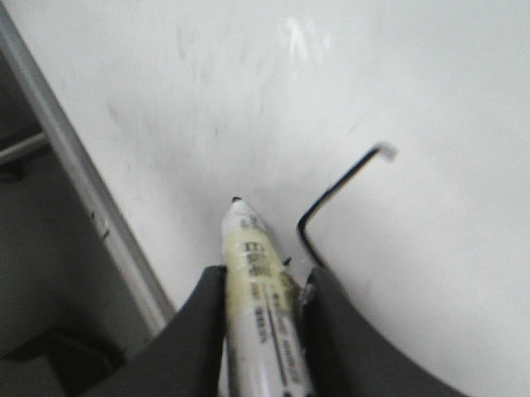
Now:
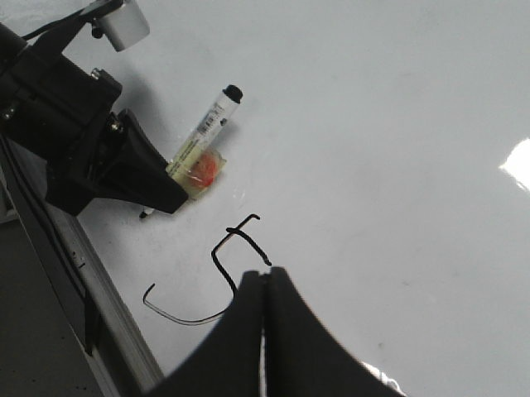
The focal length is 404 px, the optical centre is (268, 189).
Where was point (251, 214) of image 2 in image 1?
[373, 148]
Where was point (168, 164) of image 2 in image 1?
moved
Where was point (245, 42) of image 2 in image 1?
out of view
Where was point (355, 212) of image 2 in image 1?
out of view
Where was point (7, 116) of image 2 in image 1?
moved
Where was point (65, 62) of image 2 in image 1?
moved
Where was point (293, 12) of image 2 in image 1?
out of view
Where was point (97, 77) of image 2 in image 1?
moved
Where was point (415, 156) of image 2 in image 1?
out of view
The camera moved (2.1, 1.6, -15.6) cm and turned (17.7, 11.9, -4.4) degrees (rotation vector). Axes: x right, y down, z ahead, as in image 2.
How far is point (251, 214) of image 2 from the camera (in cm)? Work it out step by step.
Match in image 1: (373, 148)
Lens distortion: small
With the camera's turn undone = (373, 148) rotated by (-17.7, -11.9, 4.4) degrees = (285, 279)
Disparity in y = 279 - 214 = 65 px
Pixels from centre = 279 - 189 = 90 px
Depth = (focal length × move down - pixels from centre × move ahead) / disparity = (404 × 1.6 - 90 × (-15.6)) / 65 = (646.4 - (-1404)) / 65 = 2050.4 / 65 = 31.5 cm
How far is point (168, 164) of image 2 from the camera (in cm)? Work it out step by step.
Match in image 1: it moved, so can't triangulate
Depth ≈ 32.2 cm
